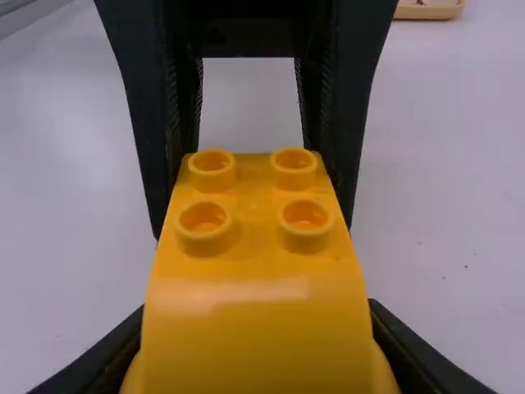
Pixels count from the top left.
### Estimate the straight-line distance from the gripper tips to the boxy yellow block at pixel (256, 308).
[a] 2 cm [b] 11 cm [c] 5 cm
c

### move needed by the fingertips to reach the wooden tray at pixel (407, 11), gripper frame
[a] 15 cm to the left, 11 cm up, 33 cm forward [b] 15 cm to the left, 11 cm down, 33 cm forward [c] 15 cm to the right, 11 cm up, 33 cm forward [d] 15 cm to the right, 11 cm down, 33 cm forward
c

